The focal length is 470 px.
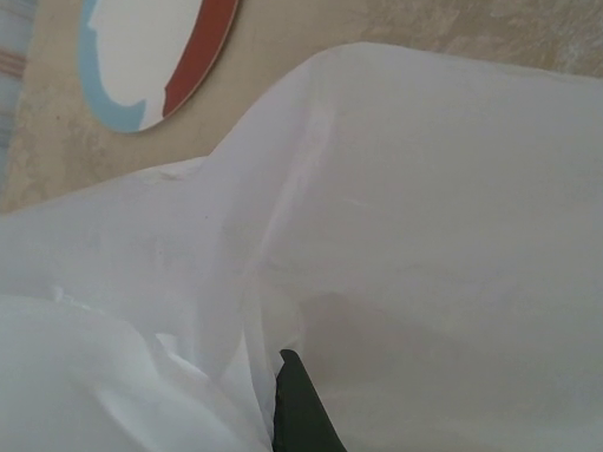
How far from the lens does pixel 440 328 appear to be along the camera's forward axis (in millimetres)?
245

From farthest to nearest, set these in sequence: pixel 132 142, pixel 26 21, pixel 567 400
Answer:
pixel 26 21 > pixel 132 142 > pixel 567 400

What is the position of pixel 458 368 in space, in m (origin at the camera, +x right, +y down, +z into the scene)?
(0.078, 0.071, 0.238)

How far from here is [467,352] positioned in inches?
9.37

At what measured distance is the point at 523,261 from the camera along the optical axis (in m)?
0.23

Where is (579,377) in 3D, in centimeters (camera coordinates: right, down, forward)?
(12.4, 6.7, 21.6)

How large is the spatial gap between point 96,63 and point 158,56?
0.11 meters

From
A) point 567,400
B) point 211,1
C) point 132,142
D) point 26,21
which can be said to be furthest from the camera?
point 26,21

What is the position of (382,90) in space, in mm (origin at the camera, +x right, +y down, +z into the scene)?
(47, -80, 276)

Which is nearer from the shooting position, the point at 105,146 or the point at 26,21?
the point at 105,146

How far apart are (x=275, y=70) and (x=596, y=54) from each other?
0.21m

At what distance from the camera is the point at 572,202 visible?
0.749ft

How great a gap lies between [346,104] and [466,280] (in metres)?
0.12

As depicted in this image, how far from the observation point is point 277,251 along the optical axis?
0.27 metres

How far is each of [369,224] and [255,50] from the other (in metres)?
0.19

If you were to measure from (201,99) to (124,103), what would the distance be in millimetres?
110

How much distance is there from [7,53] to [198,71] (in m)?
0.44

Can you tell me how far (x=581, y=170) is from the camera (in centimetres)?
22.9

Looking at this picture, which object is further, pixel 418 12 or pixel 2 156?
pixel 2 156

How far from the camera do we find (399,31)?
0.980ft

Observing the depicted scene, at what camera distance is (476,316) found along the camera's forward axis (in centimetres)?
24.0

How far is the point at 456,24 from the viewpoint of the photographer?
27.9 cm

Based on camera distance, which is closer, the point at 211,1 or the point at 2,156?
the point at 211,1
